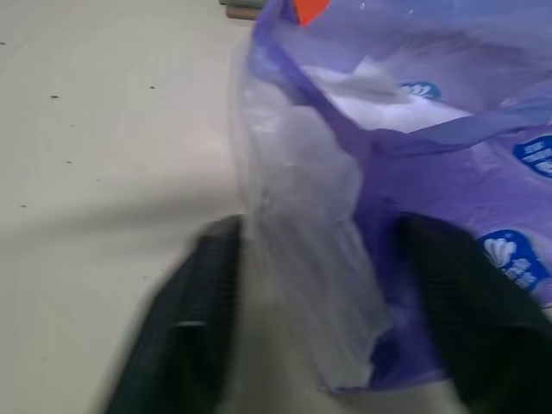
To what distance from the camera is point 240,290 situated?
90mm

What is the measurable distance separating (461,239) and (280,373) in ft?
0.180

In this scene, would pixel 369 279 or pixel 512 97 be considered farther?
pixel 512 97

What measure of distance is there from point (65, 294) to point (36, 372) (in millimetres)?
19

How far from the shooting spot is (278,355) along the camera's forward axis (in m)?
0.087

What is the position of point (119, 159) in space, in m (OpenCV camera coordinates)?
(-0.052, -0.016, 0.115)

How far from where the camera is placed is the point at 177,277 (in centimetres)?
7.5

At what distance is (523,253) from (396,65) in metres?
0.103

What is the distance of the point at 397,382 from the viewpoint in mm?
83

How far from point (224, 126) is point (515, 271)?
105 millimetres

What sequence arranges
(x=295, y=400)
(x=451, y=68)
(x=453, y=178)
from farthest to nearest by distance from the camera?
(x=451, y=68)
(x=453, y=178)
(x=295, y=400)

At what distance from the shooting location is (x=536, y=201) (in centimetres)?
11.2

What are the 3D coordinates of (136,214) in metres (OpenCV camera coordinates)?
(-0.042, 0.003, 0.105)

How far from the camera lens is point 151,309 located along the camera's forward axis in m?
0.068

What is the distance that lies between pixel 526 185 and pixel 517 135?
2.3 centimetres

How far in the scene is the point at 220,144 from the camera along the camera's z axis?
12.4 centimetres

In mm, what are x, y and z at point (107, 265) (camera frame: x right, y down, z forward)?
(-47, 17, 96)

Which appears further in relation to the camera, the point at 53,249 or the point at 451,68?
the point at 451,68

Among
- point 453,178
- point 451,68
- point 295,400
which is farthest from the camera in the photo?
point 451,68

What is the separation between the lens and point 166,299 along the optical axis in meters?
0.069

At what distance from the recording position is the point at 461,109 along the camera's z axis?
14.5 cm

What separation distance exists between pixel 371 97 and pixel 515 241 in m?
0.079

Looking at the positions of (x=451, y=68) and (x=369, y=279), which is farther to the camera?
(x=451, y=68)
